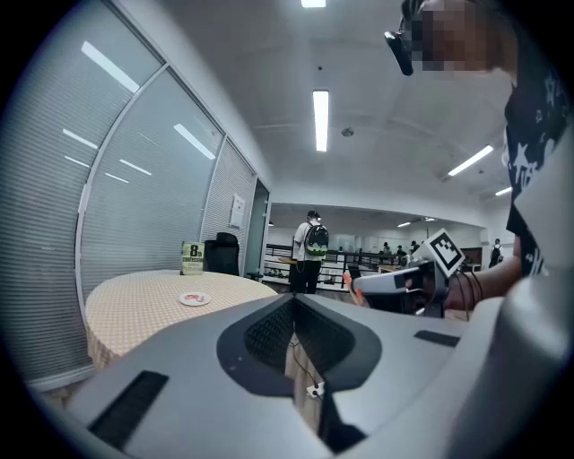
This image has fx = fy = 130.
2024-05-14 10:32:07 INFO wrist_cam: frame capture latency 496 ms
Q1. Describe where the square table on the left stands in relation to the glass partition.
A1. The table on the left is round, not square, and it stands beside the glass partition.

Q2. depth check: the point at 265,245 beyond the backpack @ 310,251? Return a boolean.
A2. true

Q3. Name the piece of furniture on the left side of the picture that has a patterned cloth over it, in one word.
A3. Table

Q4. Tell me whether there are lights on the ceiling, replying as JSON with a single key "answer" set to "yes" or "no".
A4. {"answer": "yes"}

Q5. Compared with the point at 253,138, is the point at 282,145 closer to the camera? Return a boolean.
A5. false

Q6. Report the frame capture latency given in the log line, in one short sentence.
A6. The frame capture latency was 496 ms.

